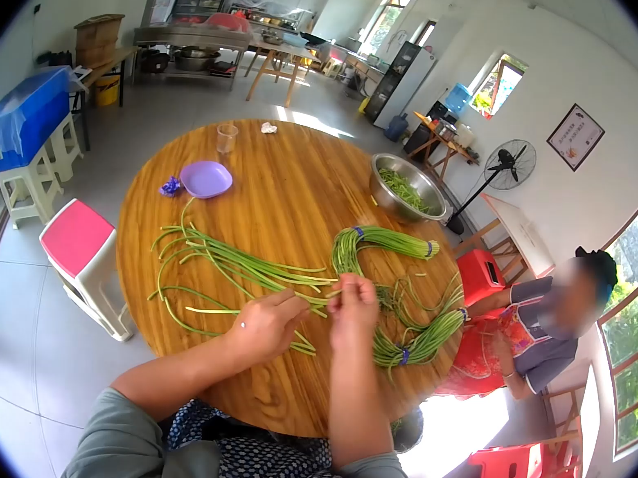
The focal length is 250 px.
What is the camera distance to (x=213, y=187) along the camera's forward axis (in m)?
0.589

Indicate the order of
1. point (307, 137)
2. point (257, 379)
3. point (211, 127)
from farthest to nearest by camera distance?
point (307, 137), point (211, 127), point (257, 379)

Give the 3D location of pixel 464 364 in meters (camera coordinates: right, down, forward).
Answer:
(0.581, 0.500, 0.796)

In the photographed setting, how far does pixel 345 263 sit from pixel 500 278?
1.430 metres

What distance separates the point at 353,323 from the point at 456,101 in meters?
4.035

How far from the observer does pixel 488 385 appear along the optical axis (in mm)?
686

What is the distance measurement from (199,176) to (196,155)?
0.423 ft

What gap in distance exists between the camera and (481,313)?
889 millimetres

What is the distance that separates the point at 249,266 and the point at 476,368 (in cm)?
92.0

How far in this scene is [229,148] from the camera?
0.739 meters

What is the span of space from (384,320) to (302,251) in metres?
0.258

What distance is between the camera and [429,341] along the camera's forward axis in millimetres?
529

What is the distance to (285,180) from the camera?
743 millimetres

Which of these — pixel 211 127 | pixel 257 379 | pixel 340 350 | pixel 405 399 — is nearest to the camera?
pixel 340 350

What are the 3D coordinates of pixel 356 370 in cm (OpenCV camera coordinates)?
(5.2, 18.8, 32.1)

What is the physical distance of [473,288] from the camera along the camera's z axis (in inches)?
49.47

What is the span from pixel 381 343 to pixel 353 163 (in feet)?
2.345

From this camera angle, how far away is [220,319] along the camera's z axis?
0.420 metres

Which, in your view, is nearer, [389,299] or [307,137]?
[389,299]

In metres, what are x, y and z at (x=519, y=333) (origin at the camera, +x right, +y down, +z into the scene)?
(0.744, 0.346, 0.665)

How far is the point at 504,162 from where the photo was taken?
7.255 ft

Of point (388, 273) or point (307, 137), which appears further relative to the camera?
point (307, 137)

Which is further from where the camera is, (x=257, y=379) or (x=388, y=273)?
(x=388, y=273)
